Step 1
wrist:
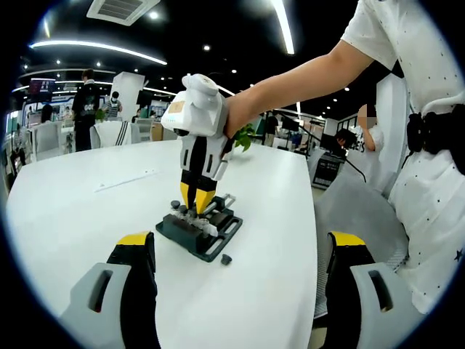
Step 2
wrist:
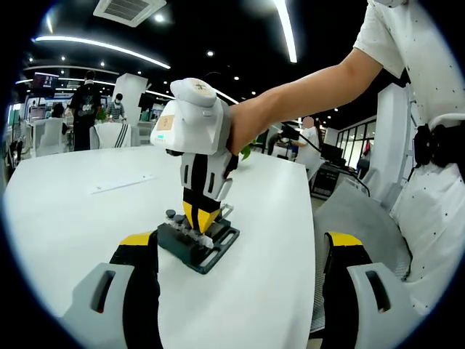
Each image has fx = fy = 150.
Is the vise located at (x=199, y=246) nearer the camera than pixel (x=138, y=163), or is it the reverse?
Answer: the vise located at (x=199, y=246)
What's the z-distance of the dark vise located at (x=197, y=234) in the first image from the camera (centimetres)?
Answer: about 22.5 centimeters
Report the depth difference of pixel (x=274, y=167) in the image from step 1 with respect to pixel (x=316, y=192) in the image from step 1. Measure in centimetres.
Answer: about -135.3 centimeters
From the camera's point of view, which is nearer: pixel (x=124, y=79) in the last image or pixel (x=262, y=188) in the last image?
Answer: pixel (x=262, y=188) in the last image
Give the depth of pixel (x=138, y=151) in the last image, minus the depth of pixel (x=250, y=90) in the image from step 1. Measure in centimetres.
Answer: 64.9 centimeters
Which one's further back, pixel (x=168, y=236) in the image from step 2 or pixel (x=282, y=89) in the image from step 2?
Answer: pixel (x=168, y=236) in the image from step 2
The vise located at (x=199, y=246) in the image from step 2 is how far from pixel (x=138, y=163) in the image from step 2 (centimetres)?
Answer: about 62.9 centimeters
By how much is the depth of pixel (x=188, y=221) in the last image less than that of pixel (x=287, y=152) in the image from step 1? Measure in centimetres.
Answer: 158.0 centimeters
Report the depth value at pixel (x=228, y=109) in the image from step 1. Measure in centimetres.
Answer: about 21.3 centimeters
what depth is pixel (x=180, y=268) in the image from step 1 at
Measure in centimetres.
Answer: about 19.3 centimeters
